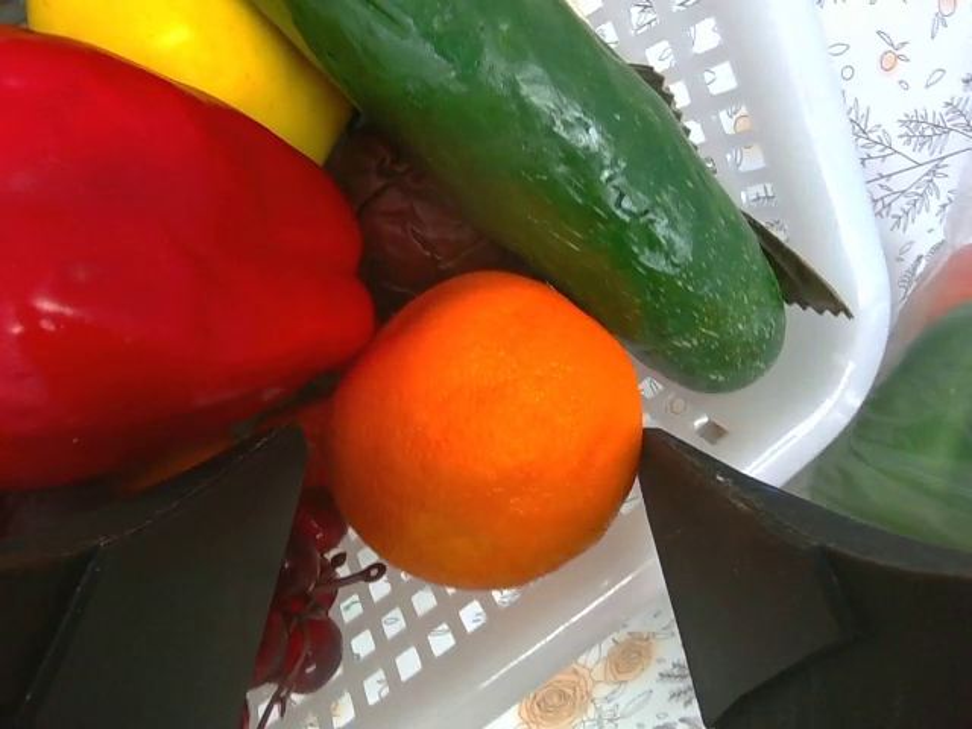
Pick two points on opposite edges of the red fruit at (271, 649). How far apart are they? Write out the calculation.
True size: about 1.7 cm
Opposite edges: (265, 682), (280, 612)
Size in pixels = sqrt((280 - 265)^2 + (682 - 612)^2) = 72 px
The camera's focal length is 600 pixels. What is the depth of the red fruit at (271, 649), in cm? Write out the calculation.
Depth = focal length * true size / size in pixels = 600 * 1.7 / 72 = 14.2 cm
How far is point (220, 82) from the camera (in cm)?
12.0
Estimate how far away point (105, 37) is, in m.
0.12
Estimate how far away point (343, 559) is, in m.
0.17
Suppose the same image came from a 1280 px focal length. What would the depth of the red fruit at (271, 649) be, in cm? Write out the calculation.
Depth = focal length * true size / size in pixels = 1280 * 1.7 / 72 = 30.2 cm
